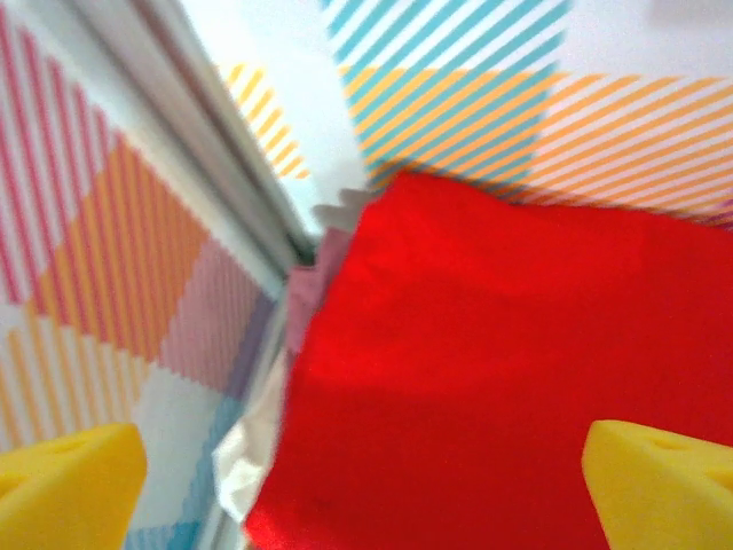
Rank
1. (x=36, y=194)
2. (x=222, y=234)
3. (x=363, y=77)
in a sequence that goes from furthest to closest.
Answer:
(x=222, y=234)
(x=363, y=77)
(x=36, y=194)

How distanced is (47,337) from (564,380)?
22.5 cm

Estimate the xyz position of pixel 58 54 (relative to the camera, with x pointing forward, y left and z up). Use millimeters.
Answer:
(168, 114, 84)

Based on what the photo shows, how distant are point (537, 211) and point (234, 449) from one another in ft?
0.722

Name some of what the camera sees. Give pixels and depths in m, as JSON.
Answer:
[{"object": "white shirt", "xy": [244, 463], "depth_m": 0.255}, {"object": "mauve shirt", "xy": [324, 269], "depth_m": 0.254}]

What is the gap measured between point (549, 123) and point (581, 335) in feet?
0.325

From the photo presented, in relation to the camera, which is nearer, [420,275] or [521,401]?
[521,401]

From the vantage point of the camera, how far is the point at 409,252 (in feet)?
0.771

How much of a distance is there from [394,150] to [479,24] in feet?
0.270

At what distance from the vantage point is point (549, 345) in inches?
8.39

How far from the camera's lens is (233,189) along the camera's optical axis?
0.876 ft

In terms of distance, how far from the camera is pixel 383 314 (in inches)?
8.95

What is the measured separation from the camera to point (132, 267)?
0.223 metres

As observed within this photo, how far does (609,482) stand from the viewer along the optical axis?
8.5 cm

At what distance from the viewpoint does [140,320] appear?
0.234m

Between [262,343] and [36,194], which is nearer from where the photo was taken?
[36,194]

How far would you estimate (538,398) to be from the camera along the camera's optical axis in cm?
20.4

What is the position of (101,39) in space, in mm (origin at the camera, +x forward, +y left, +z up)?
(173, 101, 92)
